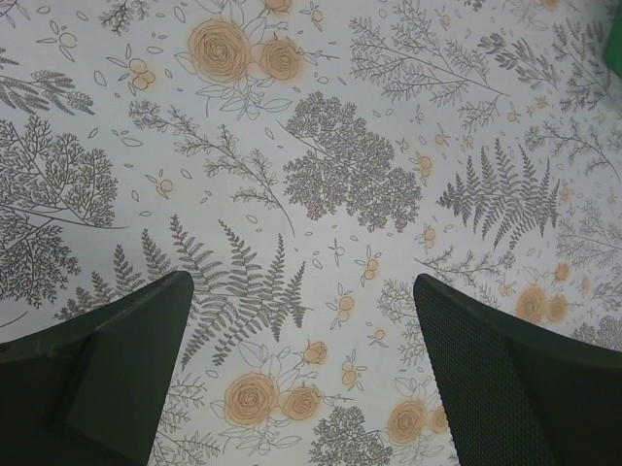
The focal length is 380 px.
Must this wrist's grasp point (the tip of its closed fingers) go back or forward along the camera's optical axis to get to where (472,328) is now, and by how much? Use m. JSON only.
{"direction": "back", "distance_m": 0.050}

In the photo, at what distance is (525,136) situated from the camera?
355mm

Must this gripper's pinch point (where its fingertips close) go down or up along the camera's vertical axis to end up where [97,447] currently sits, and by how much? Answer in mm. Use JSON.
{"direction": "down", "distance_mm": 30}

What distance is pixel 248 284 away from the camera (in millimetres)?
263

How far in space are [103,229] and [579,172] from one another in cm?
44.3

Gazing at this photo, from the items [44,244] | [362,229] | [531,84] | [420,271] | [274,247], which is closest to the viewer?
[44,244]

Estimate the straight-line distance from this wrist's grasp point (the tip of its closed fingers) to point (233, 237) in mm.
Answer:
118

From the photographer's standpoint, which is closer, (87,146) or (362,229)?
(87,146)

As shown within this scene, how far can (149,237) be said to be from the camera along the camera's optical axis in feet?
0.773

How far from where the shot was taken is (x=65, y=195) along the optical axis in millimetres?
216

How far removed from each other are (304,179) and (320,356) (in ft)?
0.440

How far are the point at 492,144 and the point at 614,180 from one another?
0.190m

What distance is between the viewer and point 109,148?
22.3cm

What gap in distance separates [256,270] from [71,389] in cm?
18.9

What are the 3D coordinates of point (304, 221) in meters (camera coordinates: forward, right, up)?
(0.276, 0.001, 0.011)

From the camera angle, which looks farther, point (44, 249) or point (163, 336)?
point (44, 249)

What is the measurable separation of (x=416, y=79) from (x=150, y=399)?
291 millimetres

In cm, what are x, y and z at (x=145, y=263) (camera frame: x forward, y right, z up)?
(23.6, -9.8, -1.7)

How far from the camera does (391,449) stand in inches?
12.79

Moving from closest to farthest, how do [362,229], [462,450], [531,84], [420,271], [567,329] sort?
[462,450] → [362,229] → [420,271] → [531,84] → [567,329]

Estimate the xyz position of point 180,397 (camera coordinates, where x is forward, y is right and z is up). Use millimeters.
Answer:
(251, -82, -107)

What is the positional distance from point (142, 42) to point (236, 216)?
118 millimetres

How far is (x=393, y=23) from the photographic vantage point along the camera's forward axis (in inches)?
11.41

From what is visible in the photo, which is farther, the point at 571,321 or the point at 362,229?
the point at 571,321

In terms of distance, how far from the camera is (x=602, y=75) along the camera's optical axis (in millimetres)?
391

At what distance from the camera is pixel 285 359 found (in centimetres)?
27.9

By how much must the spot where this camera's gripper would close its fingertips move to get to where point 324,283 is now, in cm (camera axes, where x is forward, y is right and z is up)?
(13.6, 1.7, -1.7)
